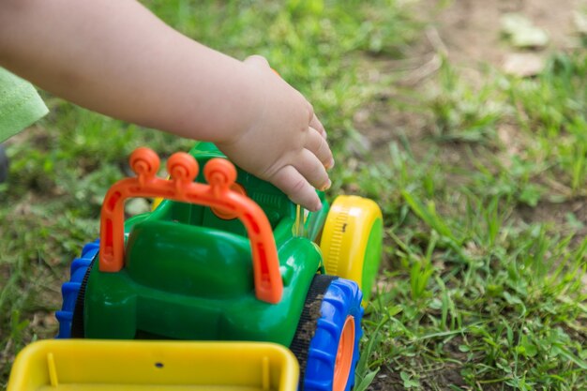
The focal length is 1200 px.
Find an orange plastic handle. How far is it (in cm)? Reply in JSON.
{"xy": [189, 194], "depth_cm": 68.2}
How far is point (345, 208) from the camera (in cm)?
89.0
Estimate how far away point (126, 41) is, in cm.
67.9
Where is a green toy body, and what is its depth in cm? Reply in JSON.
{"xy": [203, 273], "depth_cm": 71.1}
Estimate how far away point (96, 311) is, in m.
0.72
